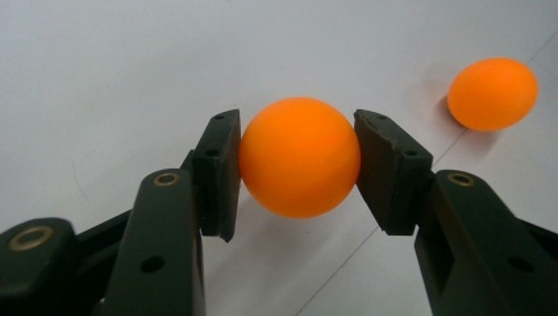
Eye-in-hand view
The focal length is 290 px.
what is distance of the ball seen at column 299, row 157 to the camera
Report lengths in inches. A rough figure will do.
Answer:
3 in
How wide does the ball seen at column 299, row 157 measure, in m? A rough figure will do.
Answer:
0.04 m
